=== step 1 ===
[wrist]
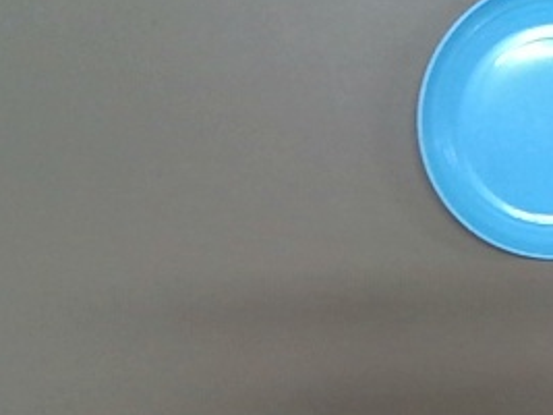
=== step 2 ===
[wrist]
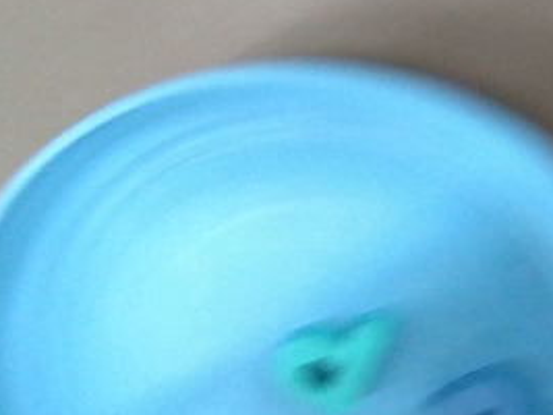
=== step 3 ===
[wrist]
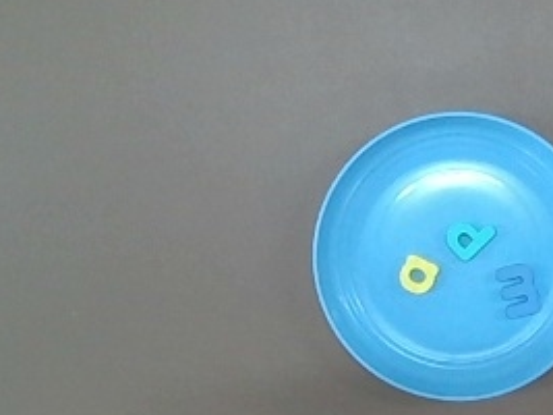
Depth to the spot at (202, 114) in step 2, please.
The depth is 20.2 cm.

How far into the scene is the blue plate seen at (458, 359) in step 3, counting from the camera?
54.7 cm from the camera.

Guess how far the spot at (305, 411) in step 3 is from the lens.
Close to 58.3 cm.

